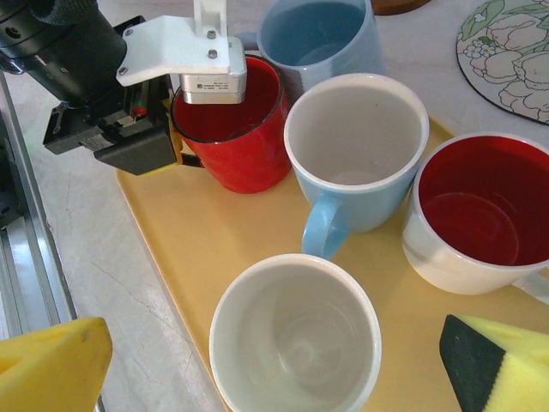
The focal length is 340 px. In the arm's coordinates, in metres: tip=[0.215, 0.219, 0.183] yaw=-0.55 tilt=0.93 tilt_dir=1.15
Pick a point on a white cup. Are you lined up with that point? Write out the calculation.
White cup: pixel (296, 335)
Going straight down, the gripper lands at: (315, 359)
Error right in the image ≈ -0.013 m
Error up in the image ≈ 0.017 m
Image right, in the arm's axes = (cos(yaw), sin(yaw)) = (cos(-0.55), sin(-0.55)) = (0.853, -0.523)
Image up, in the arm's axes = (-sin(yaw), cos(yaw)) = (0.523, 0.853)
Move = error right * image right + error up * image up = -0.013 * (0.853, -0.523) + 0.017 * (0.523, 0.853) = (-0.002, 0.021) m
Target = tip + move = (0.215, 0.219) + (-0.002, 0.021) = (0.213, 0.240) m
Length of the move = sqrt((-0.002)^2 + 0.021^2) = 0.021 m
Lined up (within 0.02 m)? 0.021 >= 0.02, so no
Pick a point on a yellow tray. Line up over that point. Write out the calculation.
Yellow tray: pixel (204, 232)
Going straight down, the gripper lands at: (315, 359)
Error right in the image ≈ -0.094 m
Error up in the image ≈ 0.108 m
Image right, in the arm's axes = (cos(yaw), sin(yaw)) = (cos(-0.55), sin(-0.55)) = (0.853, -0.523)
Image up, in the arm's axes = (-sin(yaw), cos(yaw)) = (0.523, 0.853)
Move = error right * image right + error up * image up = -0.094 * (0.853, -0.523) + 0.108 * (0.523, 0.853) = (-0.024, 0.141) m
Target = tip + move = (0.215, 0.219) + (-0.024, 0.141) = (0.191, 0.360) m
Length of the move = sqrt((-0.024)^2 + 0.141^2) = 0.143 m
Lined up before moving (within 0.02 m)? 0.143 >= 0.02, so no
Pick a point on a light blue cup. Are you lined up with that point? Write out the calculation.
Light blue cup: pixel (357, 129)
Going straight down, the gripper lands at: (315, 359)
Error right in the image ≈ 0.045 m
Error up in the image ≈ 0.153 m
Image right, in the arm's axes = (cos(yaw), sin(yaw)) = (cos(-0.55), sin(-0.55)) = (0.853, -0.523)
Image up, in the arm's axes = (-sin(yaw), cos(yaw)) = (0.523, 0.853)
Move = error right * image right + error up * image up = 0.045 * (0.853, -0.523) + 0.153 * (0.523, 0.853) = (0.118, 0.107) m
Target = tip + move = (0.215, 0.219) + (0.118, 0.107) = (0.333, 0.326) m
Length of the move = sqrt(0.118^2 + 0.107^2) = 0.159 m
Lined up (within 0.02 m)? 0.159 >= 0.02, so no
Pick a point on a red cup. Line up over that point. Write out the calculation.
Red cup: pixel (235, 139)
Going straight down, the gripper lands at: (315, 359)
Error right in the image ≈ -0.041 m
Error up in the image ≈ 0.137 m
Image right, in the arm's axes = (cos(yaw), sin(yaw)) = (cos(-0.55), sin(-0.55)) = (0.853, -0.523)
Image up, in the arm's axes = (-sin(yaw), cos(yaw)) = (0.523, 0.853)
Move = error right * image right + error up * image up = -0.041 * (0.853, -0.523) + 0.137 * (0.523, 0.853) = (0.037, 0.138) m
Target = tip + move = (0.215, 0.219) + (0.037, 0.138) = (0.252, 0.357) m
Length of the move = sqrt(0.037^2 + 0.138^2) = 0.143 m
Lined up before moving (within 0.02 m)? 0.143 >= 0.02, so no
